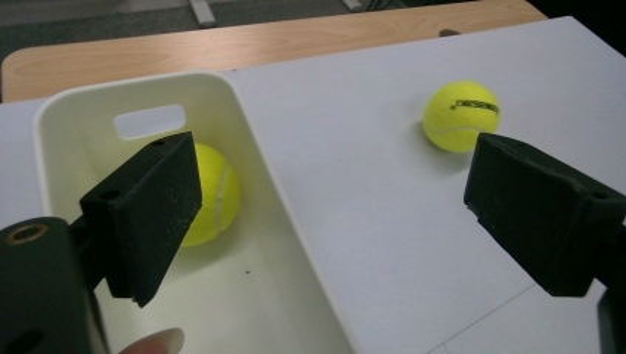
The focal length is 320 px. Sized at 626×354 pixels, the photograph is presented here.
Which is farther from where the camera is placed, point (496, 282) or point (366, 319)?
point (496, 282)

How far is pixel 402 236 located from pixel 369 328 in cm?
7.8

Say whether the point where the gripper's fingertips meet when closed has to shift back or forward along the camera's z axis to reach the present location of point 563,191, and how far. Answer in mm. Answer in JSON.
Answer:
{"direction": "back", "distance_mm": 41}

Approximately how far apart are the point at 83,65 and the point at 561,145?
1.721ft

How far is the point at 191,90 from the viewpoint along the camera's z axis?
19.7 centimetres

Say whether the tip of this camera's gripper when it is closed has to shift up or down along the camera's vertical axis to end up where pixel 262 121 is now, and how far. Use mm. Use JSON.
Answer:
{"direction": "up", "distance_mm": 47}

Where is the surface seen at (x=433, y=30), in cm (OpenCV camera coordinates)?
(18.4, -22.5, 48.8)

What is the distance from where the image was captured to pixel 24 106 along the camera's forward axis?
0.872ft

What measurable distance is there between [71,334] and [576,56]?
2.116 feet

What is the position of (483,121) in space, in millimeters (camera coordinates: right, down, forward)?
(147, -48, 275)

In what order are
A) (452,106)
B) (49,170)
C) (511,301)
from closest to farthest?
(49,170)
(511,301)
(452,106)

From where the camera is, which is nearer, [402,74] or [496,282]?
[496,282]

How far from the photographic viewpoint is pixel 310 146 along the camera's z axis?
0.294 m

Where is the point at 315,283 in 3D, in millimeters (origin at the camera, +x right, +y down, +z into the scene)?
(1, 48, 144)

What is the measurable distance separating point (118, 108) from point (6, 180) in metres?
0.123

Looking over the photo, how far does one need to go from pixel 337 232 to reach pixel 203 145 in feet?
0.392

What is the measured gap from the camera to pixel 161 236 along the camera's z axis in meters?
0.076

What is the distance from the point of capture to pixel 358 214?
0.264 m

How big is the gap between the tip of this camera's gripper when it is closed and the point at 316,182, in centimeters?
16.7

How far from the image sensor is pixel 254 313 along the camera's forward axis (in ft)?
0.696

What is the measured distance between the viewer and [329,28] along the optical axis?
439mm

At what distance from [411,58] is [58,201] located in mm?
386

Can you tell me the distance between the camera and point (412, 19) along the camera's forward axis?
1.623 feet

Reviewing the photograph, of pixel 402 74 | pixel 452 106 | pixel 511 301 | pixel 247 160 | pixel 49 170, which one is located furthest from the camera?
pixel 402 74

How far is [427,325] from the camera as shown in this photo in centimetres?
22.7

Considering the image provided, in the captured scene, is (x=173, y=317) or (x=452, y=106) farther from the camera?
(x=452, y=106)

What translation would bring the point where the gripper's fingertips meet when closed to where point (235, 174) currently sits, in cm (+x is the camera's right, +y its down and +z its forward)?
(-5.7, 0.3, 10.7)
